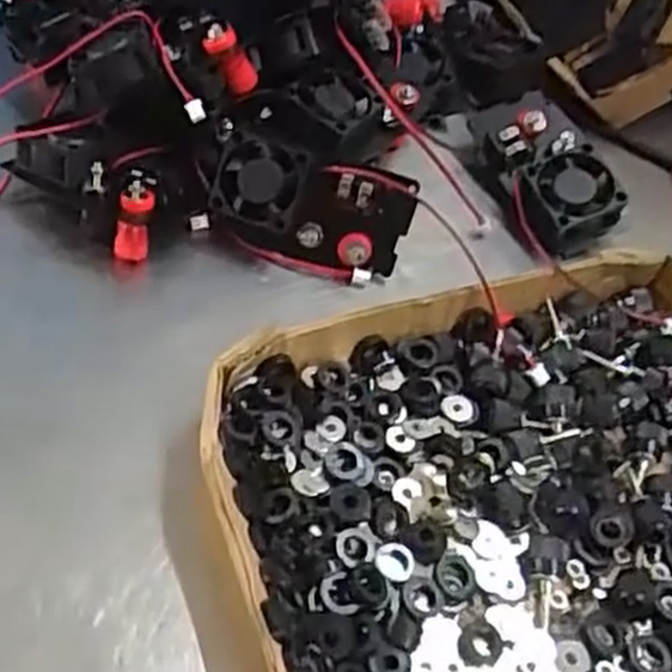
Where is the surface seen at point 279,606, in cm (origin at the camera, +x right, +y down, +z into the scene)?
(-2.0, 9.2, 30.7)

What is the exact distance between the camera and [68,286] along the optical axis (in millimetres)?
410

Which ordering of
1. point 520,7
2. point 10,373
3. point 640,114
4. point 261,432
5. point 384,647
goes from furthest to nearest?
point 520,7
point 640,114
point 10,373
point 261,432
point 384,647

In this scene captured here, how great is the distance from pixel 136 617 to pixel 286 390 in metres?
0.10

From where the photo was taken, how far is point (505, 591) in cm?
33.5

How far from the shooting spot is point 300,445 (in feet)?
1.14

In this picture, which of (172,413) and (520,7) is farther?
(520,7)

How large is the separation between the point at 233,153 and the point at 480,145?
0.493ft

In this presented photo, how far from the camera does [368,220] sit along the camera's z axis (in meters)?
0.41

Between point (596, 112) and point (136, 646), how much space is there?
368 millimetres

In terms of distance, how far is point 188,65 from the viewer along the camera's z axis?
39.8 cm

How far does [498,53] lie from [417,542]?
0.975 ft

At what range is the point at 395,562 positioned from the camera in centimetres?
33.3

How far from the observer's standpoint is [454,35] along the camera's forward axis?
513 mm

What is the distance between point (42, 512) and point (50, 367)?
7.8 centimetres

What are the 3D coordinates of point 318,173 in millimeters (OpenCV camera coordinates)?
(-8, -74, 402)

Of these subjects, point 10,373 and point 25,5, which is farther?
point 25,5

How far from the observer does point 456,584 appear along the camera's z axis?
1.088ft

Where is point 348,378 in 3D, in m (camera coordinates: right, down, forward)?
(0.005, 0.017, 0.370)

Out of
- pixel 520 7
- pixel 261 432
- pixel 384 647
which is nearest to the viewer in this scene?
pixel 384 647

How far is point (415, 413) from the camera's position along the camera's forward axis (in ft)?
1.20

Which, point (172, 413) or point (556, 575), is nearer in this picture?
point (556, 575)
